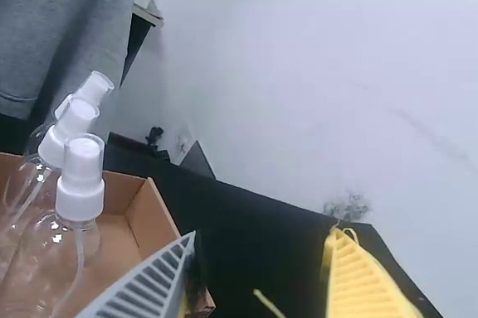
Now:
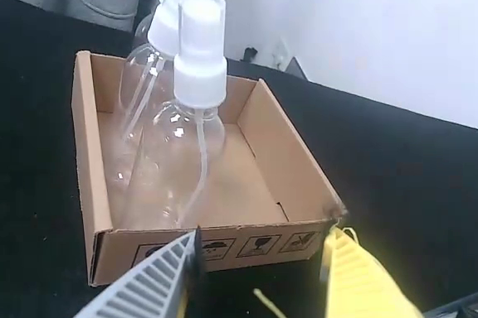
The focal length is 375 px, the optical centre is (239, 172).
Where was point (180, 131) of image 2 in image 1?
[58, 237]
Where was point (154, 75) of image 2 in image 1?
[41, 182]
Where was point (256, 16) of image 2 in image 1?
[163, 99]
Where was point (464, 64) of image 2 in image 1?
[333, 163]
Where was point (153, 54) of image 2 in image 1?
[41, 164]
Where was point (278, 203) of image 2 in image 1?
hidden
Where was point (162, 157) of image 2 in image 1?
[39, 259]
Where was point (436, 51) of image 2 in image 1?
[313, 151]
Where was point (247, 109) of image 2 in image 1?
[135, 203]
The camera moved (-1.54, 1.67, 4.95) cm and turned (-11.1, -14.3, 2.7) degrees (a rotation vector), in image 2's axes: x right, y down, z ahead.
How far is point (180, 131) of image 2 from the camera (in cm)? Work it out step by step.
Match in image 1: (58, 237)
Lens distortion: small
With the camera's turn undone = (58, 237) rotated by (11.1, 14.3, -2.7) degrees = (166, 167)
Parallax in y = 167 - 131 = 36 px
Pixels from centre = 167 - 172 = -5 px
Depth = (focal length * move down - pixels from centre * move ahead) / parallax = (375 * 1.67 - (-5) * 4.95) / 36 = (626.25 - (-24.75)) / 36 = 651 / 36 = 18.1 cm
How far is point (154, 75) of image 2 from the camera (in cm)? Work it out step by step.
Match in image 1: (41, 182)
Lens distortion: small
With the camera's turn undone = (41, 182) rotated by (11.1, 14.3, -2.7) degrees = (146, 117)
Parallax in y = 117 - 75 = 42 px
Pixels from centre = 117 - 172 = -55 px
Depth = (focal length * move down - pixels from centre * move ahead) / parallax = (375 * 1.67 - (-55) * 4.95) / 42 = (626.25 - (-272.25)) / 42 = 898.5 / 42 = 21.4 cm
